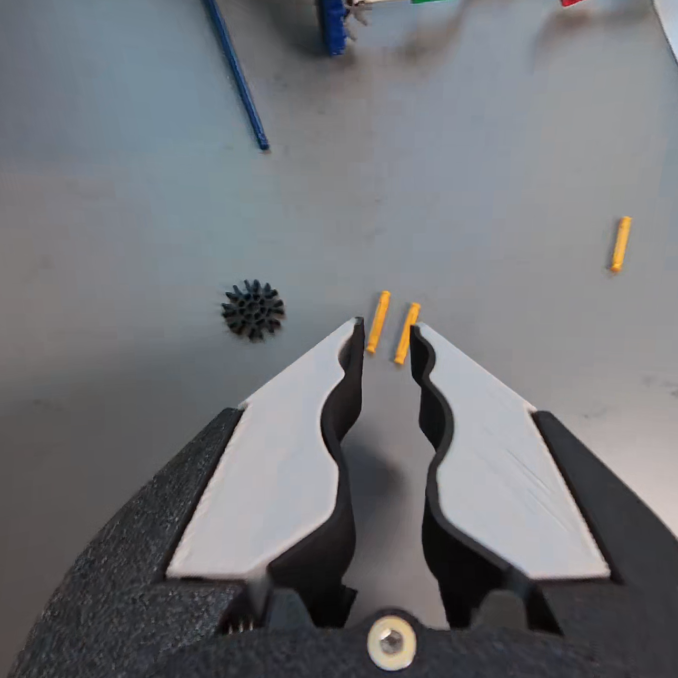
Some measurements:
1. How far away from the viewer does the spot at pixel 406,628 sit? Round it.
Somewhere near 5 centimeters.
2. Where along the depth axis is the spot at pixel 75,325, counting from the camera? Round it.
It's 17 centimeters away.
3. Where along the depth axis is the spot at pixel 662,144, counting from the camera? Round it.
It's roughly 19 centimeters from the lens.
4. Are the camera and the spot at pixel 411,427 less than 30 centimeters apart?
Yes
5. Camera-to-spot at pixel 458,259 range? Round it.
Close to 18 centimeters.
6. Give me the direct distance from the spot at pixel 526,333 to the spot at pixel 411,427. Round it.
They're about 6 centimeters apart.
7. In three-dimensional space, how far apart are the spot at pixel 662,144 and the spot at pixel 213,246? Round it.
About 21 centimeters.
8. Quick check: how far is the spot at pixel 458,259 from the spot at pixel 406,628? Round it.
It comes to 15 centimeters.
